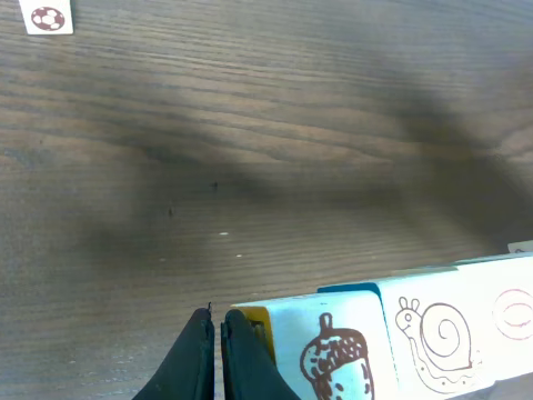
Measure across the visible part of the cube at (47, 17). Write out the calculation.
Actual size ~ 3.2 cm
Opposite edges: (23, 17), (72, 17)
Size in the image = 72 - 23 = 49 px
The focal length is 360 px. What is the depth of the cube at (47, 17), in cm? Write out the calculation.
Distance from the camera = focal length * actual size / size in the image = 360 * 3.2 / 49 = 23.5 cm
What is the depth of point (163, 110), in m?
0.265
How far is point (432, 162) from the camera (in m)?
0.323
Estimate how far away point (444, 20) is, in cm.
40.6
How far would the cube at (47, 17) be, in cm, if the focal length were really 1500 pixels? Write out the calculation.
Distance from the camera = focal length * actual size / size in the image = 1500 * 3.2 / 49 = 98.0 cm
